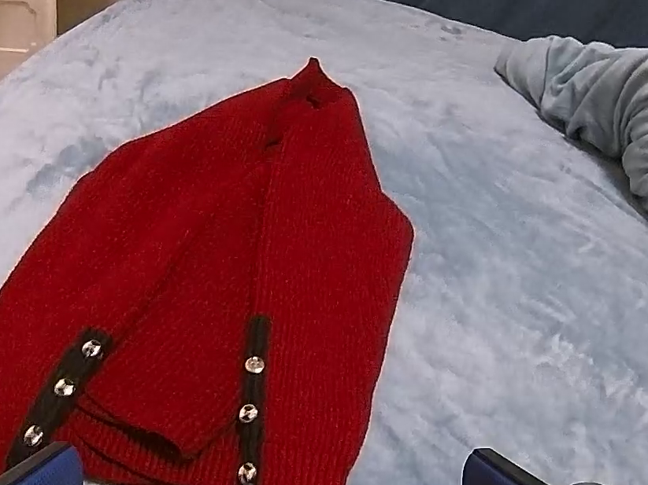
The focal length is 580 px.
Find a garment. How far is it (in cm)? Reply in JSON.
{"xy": [193, 325], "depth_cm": 39.9}
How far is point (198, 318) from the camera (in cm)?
40.5
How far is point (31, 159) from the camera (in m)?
0.618
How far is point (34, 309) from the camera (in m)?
0.376
